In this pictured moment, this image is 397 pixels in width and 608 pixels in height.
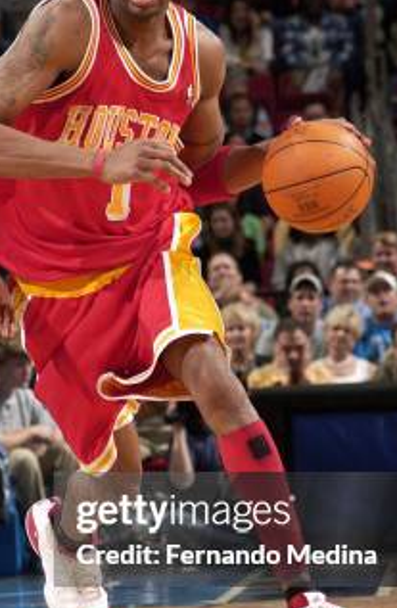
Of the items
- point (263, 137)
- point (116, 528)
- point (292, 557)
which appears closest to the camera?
point (292, 557)

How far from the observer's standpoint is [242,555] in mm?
14961

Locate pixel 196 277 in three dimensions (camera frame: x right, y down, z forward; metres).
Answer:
(-0.01, -0.07, 10.07)

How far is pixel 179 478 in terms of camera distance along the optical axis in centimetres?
1686

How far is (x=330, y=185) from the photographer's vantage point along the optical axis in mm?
10094

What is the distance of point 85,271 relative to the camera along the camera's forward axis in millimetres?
10238

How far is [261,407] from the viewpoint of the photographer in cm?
1600

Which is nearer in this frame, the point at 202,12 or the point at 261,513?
the point at 261,513

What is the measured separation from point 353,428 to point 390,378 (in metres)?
2.12

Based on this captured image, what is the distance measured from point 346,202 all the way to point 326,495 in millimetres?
5538

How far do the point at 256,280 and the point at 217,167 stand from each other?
12817 millimetres

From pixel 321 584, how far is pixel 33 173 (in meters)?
5.46

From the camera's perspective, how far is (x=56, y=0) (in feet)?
32.7

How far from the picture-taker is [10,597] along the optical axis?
15.1 metres

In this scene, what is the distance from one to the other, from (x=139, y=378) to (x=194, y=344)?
15.0 inches

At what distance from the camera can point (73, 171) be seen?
939 cm

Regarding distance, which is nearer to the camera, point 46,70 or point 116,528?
point 46,70

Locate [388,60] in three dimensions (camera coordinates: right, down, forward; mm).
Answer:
(1469, -1884, 28007)

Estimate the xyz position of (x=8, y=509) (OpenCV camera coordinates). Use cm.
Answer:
(-87, 94, 1647)

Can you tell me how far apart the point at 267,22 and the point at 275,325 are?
7501 mm

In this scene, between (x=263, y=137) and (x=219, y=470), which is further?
(x=263, y=137)

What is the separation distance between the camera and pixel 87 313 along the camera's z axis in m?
10.3

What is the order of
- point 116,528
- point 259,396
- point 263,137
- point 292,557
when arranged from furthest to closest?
point 263,137
point 259,396
point 116,528
point 292,557
